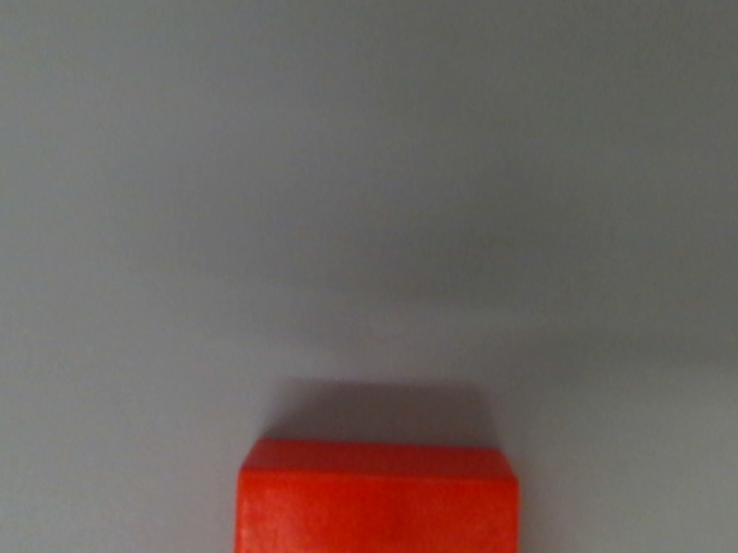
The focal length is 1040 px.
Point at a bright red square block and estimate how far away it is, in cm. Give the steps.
Position in the image: (350, 507)
Endpoints: (236, 541), (515, 551)
Size in pixels = √((515 - 236)² + (551 - 541)²) = 279 px
Actual size ≈ 4.3 cm
Depth = focal length · actual size / size in pixels = 1040 · 4.3 / 279 = 16.0 cm
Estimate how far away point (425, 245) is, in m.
0.177
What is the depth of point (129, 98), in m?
0.178
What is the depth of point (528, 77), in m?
0.176
